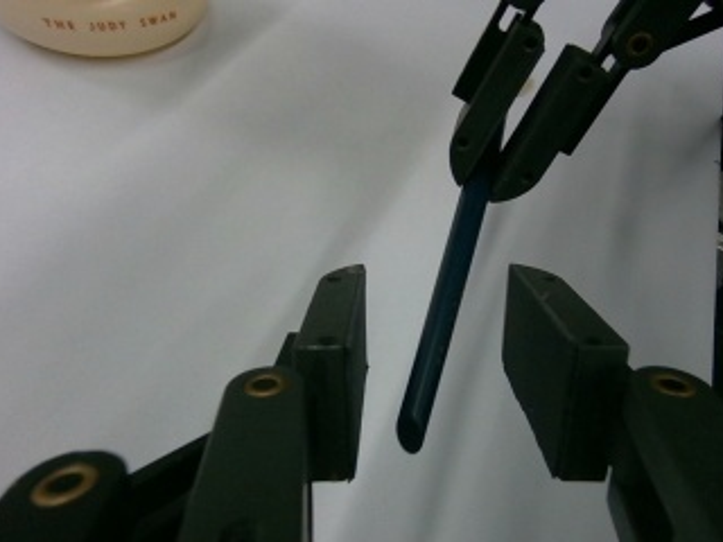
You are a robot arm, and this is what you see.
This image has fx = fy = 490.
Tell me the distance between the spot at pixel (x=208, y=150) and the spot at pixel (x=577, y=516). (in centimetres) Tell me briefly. Approximately 20.0 cm.
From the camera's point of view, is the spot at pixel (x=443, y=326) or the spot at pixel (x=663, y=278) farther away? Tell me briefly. Farther: the spot at pixel (x=663, y=278)
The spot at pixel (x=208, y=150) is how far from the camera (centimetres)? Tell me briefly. It's 21.8 cm away.
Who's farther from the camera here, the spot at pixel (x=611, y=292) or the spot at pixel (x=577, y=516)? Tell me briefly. It's the spot at pixel (x=611, y=292).
